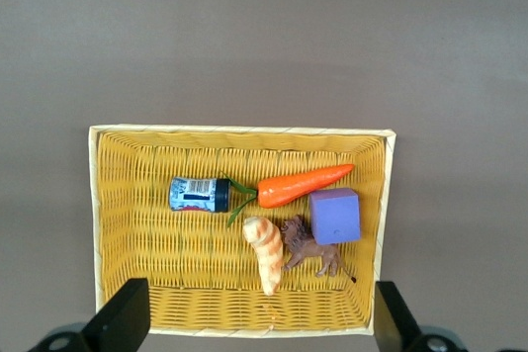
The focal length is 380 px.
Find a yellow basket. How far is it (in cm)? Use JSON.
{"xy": [197, 262], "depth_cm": 57.0}
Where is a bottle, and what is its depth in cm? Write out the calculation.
Pixel: (206, 195)
Edge pixels: (169, 193), (228, 196)
Size in pixels = √((228 − 169)² + (196 − 193)²) = 59 px
True size ≈ 7.8 cm
Depth = focal length × true size / size in pixels = 380 × 7.8 / 59 = 50.2 cm
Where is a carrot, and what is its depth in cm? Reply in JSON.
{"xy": [276, 192], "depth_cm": 52.5}
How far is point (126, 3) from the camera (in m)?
0.510
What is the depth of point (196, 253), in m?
0.567
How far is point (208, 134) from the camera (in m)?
0.478
